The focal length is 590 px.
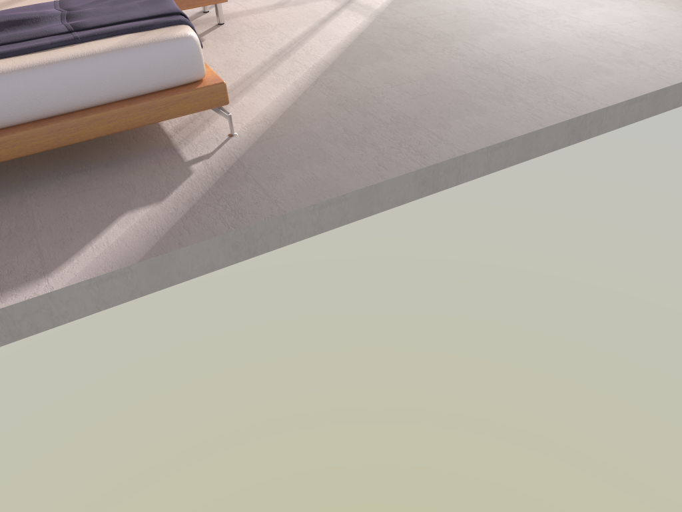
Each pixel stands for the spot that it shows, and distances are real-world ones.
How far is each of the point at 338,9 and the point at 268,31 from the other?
74 cm

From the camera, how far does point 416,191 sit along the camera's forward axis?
2962 mm

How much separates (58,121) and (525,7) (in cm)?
375

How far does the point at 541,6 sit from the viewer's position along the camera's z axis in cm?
480

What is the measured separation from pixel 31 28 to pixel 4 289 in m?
1.45

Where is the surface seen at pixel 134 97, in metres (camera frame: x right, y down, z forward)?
(-1.04, -0.80, 2.97)

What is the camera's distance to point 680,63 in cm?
375

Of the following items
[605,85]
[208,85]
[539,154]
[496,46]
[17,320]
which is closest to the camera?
[17,320]

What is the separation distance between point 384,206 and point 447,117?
2.54 ft

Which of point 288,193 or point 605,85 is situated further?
point 605,85

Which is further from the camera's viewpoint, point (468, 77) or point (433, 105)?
point (468, 77)

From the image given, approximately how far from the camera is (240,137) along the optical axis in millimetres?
3244

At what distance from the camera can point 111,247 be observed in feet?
8.22

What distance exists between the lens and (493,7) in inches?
190

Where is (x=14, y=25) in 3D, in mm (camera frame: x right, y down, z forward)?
(-1645, -1162, 2974)

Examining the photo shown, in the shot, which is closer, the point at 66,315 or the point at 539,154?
the point at 66,315

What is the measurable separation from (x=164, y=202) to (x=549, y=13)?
3.52 m

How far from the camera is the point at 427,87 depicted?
12.0 feet

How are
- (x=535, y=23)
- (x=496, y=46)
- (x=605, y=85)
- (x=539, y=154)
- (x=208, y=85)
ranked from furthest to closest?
1. (x=535, y=23)
2. (x=496, y=46)
3. (x=605, y=85)
4. (x=539, y=154)
5. (x=208, y=85)

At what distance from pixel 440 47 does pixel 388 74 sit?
23.8 inches

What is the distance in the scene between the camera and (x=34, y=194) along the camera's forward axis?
9.44ft

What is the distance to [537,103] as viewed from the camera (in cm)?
340

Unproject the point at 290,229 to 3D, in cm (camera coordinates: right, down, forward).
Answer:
(-23, -12, 270)
